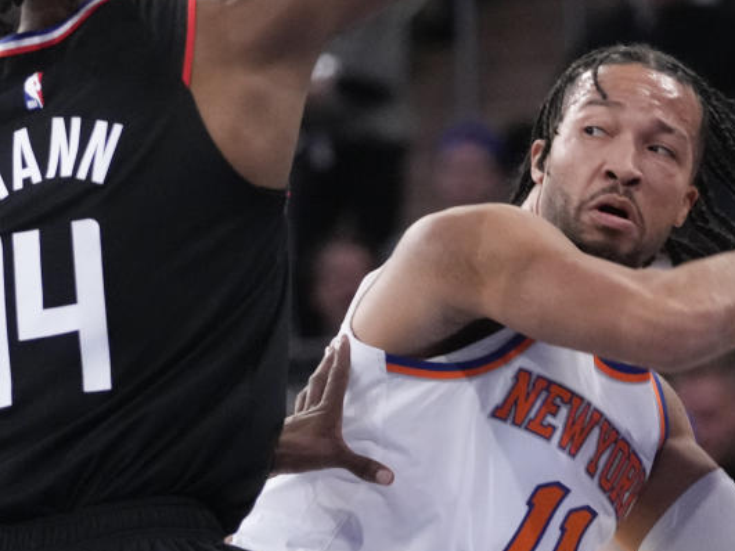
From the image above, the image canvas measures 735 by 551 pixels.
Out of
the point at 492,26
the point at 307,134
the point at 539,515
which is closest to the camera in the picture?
the point at 539,515

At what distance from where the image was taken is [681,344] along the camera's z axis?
21.9ft

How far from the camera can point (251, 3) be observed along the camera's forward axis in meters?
6.49

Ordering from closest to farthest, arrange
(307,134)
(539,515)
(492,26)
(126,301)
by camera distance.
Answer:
(126,301) < (539,515) < (307,134) < (492,26)

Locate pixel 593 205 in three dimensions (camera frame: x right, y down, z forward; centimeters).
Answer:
(40, -13, 763)

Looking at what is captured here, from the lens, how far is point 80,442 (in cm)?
634

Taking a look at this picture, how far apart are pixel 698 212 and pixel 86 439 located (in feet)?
9.03

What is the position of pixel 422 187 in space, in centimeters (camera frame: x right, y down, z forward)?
(30, -48, 2313)

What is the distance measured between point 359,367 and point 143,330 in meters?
1.34

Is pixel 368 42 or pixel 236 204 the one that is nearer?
pixel 236 204

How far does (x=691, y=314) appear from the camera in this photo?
6700 mm

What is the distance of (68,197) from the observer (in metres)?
6.44

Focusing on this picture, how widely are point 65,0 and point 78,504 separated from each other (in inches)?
35.9

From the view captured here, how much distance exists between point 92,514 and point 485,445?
4.35 ft

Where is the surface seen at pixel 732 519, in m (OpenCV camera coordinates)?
(0.71, 0.47, 8.22)

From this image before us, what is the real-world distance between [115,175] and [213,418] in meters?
0.40

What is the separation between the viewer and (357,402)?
7.66m

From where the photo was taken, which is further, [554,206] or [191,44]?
[554,206]

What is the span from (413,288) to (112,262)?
1.11 meters

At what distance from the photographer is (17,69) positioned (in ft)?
22.2

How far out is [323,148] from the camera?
2043cm

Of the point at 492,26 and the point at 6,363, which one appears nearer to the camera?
the point at 6,363

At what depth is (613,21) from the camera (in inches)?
839
